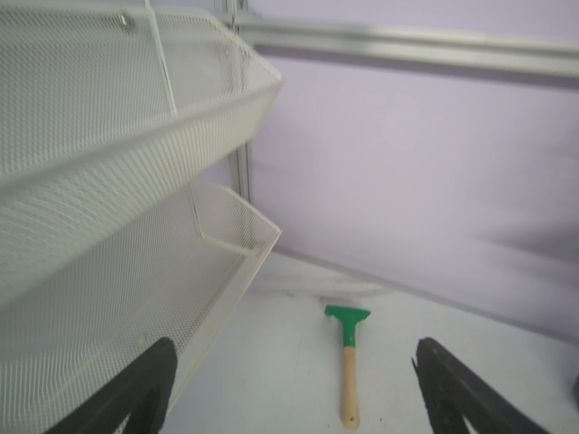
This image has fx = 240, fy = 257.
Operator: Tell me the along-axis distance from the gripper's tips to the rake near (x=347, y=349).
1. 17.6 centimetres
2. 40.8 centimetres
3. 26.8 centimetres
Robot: 1
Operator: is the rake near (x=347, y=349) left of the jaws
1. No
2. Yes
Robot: 1
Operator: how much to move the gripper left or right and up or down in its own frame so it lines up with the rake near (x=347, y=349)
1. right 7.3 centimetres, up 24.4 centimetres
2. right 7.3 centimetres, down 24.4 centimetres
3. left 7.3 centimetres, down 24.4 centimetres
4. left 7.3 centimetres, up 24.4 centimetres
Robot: 2
